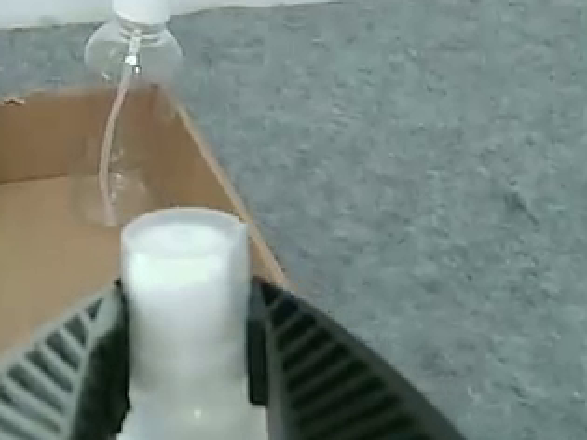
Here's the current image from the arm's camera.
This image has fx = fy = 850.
What depth would a depth sensor at the camera report for point column 392, row 282 in cm?
48.7

please estimate depth for point column 556, row 150
In cm, please.
58.9

In this photo, does point column 71, row 209 lie less than 90 cm from the point the shot was taken from?
yep

what is distance of point column 492, row 125 to the camera
In cm, please.
58.8

Checking: how far is point column 584, row 73 from my camera right now in cm?
65.0

What depth does the camera see point column 155, row 295 at in cm?
12.5

Point column 17, row 172 is less than 30 cm from camera, true?
nope

Estimate, in the real 3D scene, the distance from point column 155, row 295 to point column 492, row 125. In cm, please.
49.4

